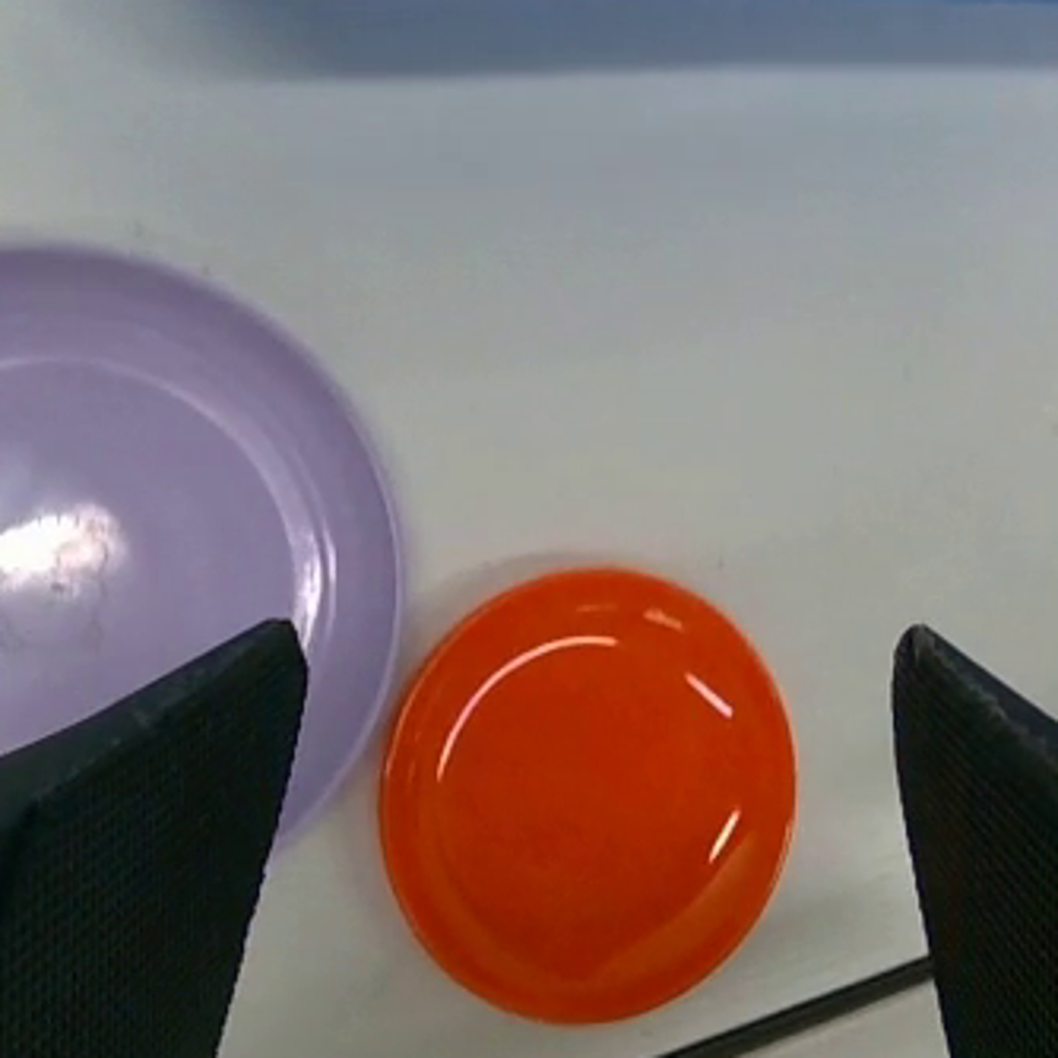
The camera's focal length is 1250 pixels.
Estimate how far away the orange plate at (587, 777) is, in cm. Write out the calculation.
True size: about 14.9 cm
Edges: (587, 571), (587, 1021)
Size in pixels = 1021 - 571 = 450 px
Distance from the camera = focal length * true size / size in pixels = 1250 * 14.9 / 450 = 41.4 cm
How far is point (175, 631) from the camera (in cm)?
38.0
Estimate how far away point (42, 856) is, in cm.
8.6
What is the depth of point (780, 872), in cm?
44.8
